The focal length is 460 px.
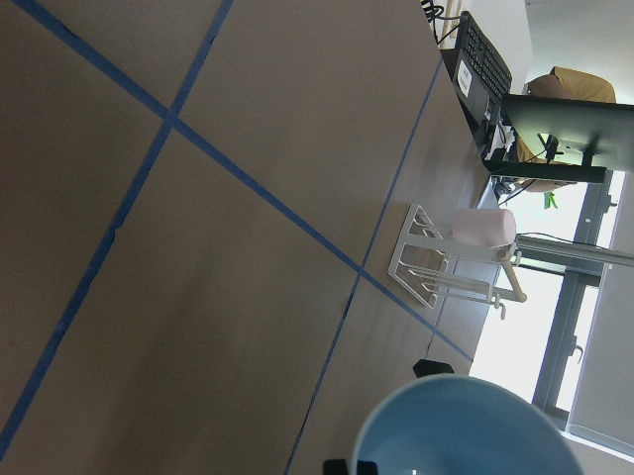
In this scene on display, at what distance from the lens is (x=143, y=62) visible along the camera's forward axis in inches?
14.06

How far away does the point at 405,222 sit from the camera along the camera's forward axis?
2.583 ft

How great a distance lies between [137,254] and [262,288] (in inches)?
6.62

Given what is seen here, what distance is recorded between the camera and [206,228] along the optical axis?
17.28 inches

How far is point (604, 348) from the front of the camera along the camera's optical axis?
2.197m

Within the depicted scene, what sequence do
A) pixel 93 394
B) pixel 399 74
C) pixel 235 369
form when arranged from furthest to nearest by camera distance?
pixel 399 74 → pixel 235 369 → pixel 93 394

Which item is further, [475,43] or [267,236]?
[475,43]

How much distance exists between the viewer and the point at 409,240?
77.1cm

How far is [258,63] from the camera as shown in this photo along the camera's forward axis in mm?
453

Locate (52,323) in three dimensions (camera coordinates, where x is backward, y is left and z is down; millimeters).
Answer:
(-337, 195, 61)

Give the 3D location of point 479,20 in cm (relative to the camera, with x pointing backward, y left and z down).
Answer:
(-116.8, -41.2, -55.9)

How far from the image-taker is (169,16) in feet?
1.206

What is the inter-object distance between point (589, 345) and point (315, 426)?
2063 millimetres

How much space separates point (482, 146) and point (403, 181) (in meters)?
0.587

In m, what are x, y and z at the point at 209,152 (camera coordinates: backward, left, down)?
(-0.425, 0.099, -0.081)

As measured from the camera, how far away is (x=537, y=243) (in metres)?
1.350

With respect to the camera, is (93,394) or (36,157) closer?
(36,157)

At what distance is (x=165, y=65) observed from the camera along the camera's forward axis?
373mm

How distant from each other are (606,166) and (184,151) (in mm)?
1205

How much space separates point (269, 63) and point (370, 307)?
1.394ft

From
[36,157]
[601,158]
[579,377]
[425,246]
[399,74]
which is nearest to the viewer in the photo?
[36,157]

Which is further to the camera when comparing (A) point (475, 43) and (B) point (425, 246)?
(A) point (475, 43)

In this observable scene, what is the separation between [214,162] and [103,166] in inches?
4.26
